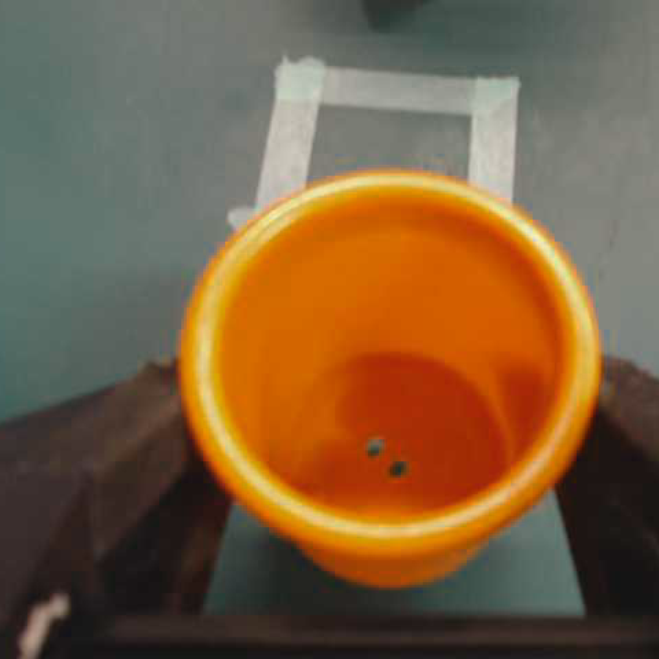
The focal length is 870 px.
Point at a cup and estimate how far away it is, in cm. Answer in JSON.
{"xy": [390, 356], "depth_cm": 15.9}
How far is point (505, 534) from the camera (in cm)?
17.2
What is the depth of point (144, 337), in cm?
19.2
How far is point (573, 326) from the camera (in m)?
0.120
